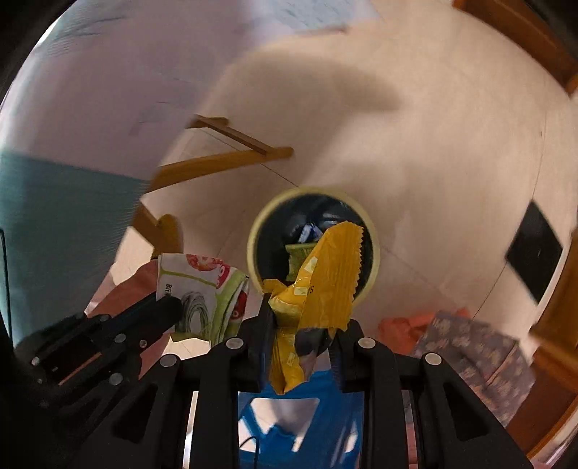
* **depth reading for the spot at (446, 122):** 24.0 inches
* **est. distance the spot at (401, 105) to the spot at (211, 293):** 36.2 inches
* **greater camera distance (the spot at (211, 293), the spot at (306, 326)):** The spot at (211, 293)
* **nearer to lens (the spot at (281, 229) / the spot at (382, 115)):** The spot at (281, 229)
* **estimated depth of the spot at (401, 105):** 26.2 inches
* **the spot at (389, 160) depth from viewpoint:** 26.8 inches
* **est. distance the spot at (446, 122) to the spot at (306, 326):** 36.8 inches
